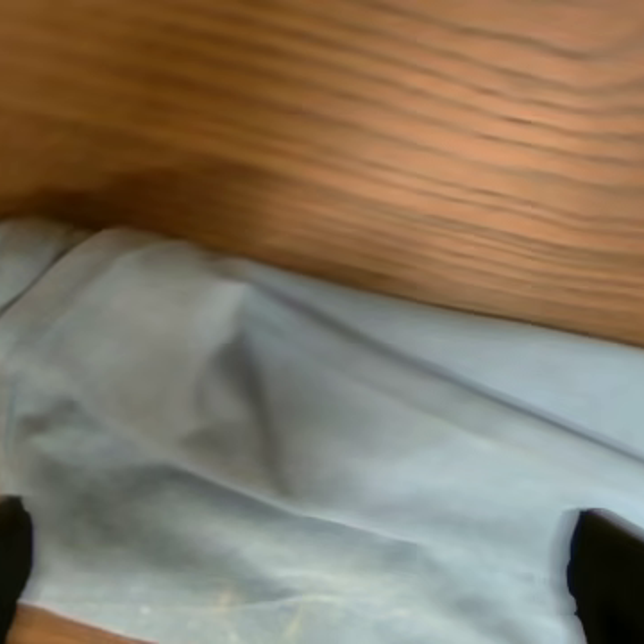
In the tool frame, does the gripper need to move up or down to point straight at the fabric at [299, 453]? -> down
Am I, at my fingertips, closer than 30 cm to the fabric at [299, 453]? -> yes
